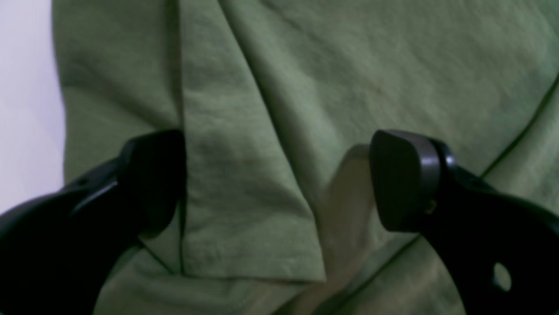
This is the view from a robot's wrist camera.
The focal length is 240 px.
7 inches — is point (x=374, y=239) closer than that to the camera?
Yep
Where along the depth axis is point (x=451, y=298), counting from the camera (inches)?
5 inches
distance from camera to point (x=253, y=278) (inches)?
5 inches
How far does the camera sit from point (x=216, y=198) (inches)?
5 inches
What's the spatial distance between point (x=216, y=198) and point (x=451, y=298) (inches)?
5 inches
